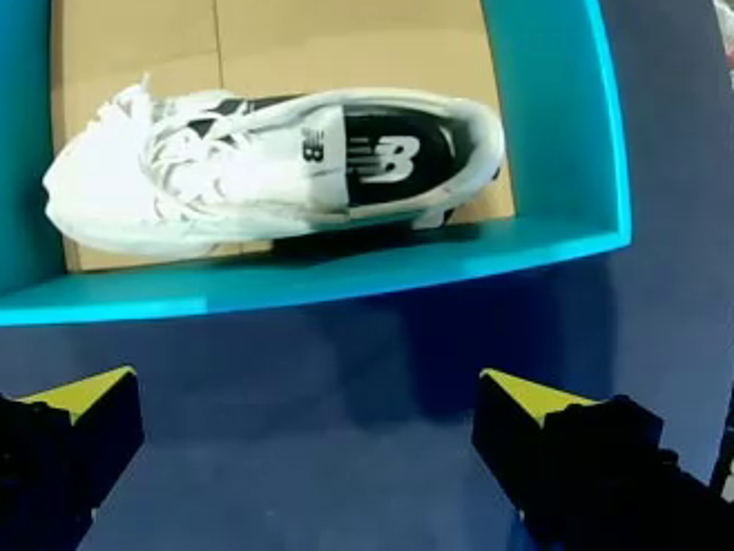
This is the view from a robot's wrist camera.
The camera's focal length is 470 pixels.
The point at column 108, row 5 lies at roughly 11.1 inches from the camera.
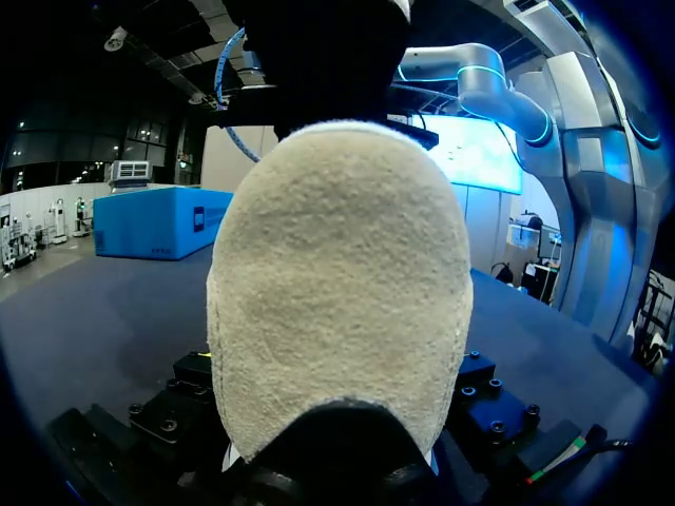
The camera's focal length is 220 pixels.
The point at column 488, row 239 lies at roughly 82.4 inches from the camera.
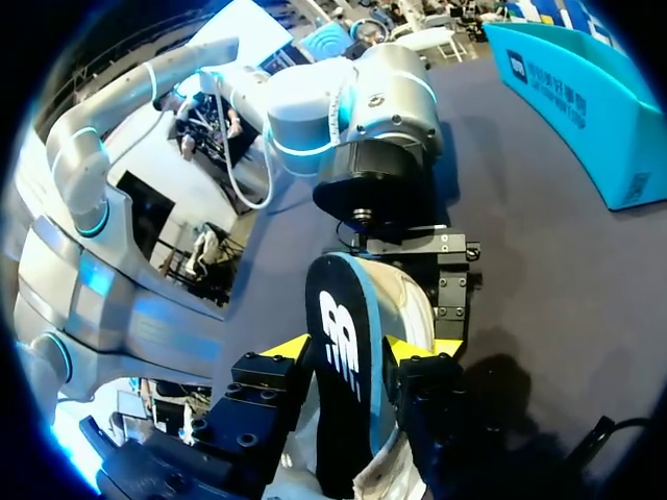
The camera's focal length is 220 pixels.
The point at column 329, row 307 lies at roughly 4.2 inches from the camera.
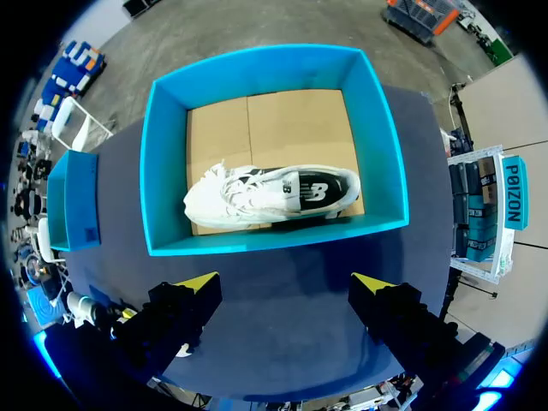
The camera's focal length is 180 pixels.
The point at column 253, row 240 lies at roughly 8.8 inches from the camera.
